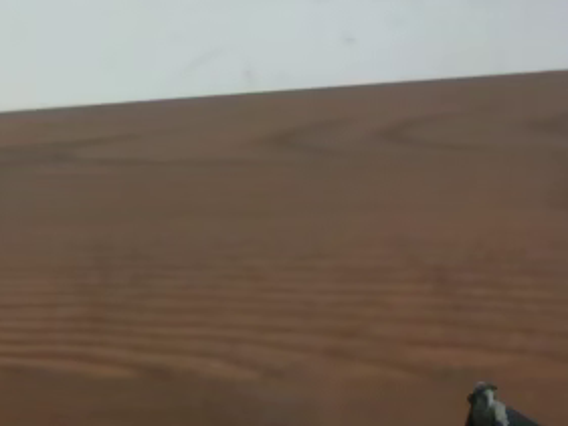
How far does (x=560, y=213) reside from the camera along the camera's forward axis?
424 mm

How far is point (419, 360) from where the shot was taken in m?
0.326

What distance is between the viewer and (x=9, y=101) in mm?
613

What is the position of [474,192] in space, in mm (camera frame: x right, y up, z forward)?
(119, 13, 447)

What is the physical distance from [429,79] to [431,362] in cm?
34.5

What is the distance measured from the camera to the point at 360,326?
34.6 centimetres

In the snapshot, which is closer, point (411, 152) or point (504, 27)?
point (411, 152)

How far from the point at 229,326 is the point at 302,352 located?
0.043 metres

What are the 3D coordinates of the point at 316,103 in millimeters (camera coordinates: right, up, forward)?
(26, 94, 581)

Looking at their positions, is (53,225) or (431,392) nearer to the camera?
(431,392)

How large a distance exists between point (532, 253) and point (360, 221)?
0.097 meters

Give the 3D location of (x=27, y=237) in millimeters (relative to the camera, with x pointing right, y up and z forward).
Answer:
(-177, -17, 432)

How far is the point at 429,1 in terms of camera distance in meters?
0.570

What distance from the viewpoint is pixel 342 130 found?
53.6 cm

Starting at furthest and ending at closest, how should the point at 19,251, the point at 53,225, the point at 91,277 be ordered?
1. the point at 53,225
2. the point at 19,251
3. the point at 91,277

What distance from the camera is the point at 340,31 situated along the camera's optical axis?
0.582m

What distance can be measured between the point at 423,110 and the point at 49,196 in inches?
12.07

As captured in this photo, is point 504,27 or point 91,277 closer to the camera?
point 91,277

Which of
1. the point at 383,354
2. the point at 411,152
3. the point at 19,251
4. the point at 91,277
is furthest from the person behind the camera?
the point at 411,152

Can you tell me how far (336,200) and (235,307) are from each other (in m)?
0.122

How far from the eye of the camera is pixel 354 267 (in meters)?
0.388

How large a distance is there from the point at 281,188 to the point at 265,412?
7.76 inches

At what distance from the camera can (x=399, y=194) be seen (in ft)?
1.482
